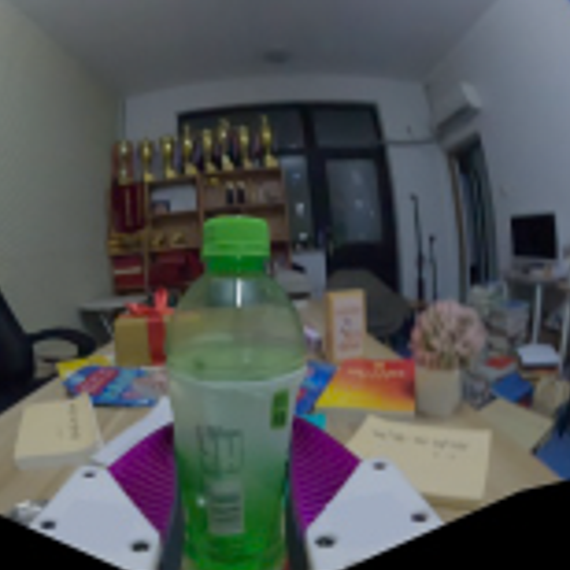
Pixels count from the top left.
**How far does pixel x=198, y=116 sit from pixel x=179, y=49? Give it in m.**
0.92 m.

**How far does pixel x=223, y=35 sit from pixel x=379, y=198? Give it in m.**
2.35 m.

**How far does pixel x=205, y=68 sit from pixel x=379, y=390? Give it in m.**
3.48 m.

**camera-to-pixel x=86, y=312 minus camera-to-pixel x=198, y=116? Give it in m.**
-0.83 m.

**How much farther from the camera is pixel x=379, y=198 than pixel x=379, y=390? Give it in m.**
2.97 m.

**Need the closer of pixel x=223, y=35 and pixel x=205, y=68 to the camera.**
Pixel x=223, y=35.

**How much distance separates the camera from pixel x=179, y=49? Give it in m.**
2.33 m.

